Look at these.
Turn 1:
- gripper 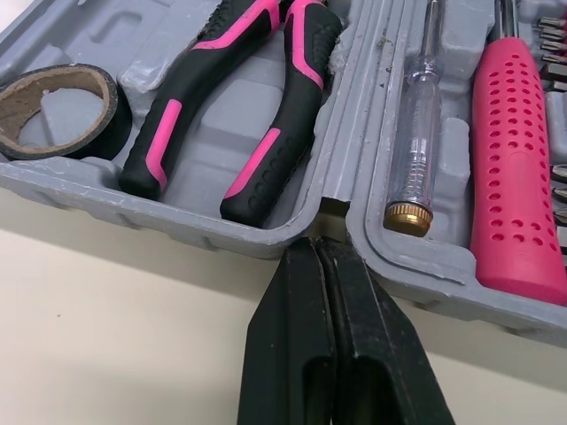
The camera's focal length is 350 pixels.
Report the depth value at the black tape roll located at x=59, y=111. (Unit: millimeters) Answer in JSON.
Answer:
{"value_mm": 115}
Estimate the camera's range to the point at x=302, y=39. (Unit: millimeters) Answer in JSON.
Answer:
{"value_mm": 121}
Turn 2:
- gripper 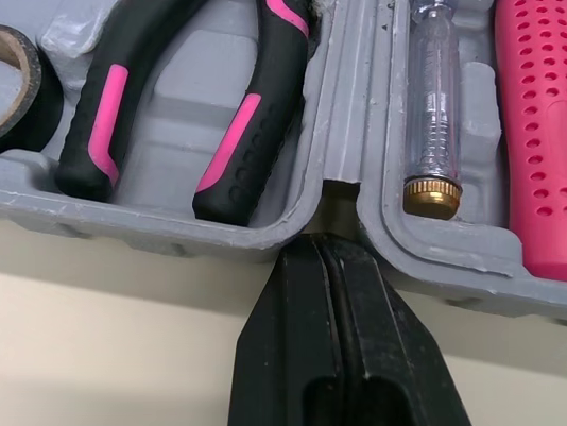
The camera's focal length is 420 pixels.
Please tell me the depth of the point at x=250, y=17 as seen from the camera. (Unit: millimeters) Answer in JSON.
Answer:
{"value_mm": 123}
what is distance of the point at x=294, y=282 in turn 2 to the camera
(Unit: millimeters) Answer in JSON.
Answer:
{"value_mm": 75}
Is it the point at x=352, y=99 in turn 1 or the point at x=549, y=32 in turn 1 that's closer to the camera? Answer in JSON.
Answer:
{"value": "point at x=352, y=99 in turn 1"}
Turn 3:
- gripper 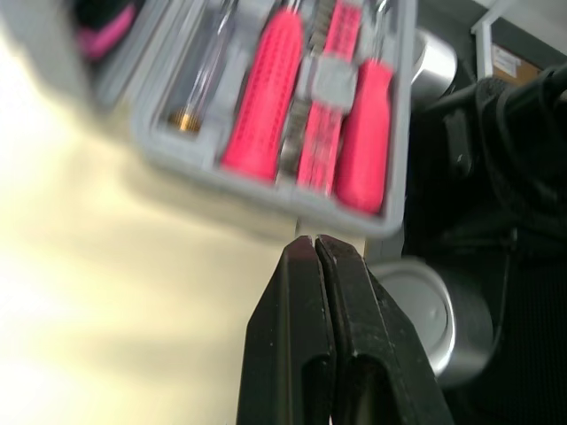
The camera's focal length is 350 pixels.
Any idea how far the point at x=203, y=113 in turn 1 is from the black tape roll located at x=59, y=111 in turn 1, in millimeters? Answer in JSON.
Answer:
{"value_mm": 48}
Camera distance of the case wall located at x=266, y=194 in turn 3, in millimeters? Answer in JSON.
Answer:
{"value_mm": 143}
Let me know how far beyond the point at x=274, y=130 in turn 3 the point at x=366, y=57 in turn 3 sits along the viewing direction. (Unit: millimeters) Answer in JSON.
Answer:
{"value_mm": 36}
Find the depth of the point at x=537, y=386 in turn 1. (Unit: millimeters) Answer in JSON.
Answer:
{"value_mm": 92}
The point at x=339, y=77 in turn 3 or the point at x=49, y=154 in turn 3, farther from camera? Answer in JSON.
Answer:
{"value": "point at x=339, y=77 in turn 3"}
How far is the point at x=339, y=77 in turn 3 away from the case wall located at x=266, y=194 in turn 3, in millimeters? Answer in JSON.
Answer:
{"value_mm": 83}
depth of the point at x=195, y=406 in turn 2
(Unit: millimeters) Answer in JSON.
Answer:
{"value_mm": 88}
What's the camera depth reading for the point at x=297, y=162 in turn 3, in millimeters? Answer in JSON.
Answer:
{"value_mm": 162}
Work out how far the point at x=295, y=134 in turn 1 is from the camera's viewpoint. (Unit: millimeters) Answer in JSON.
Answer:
{"value_mm": 104}
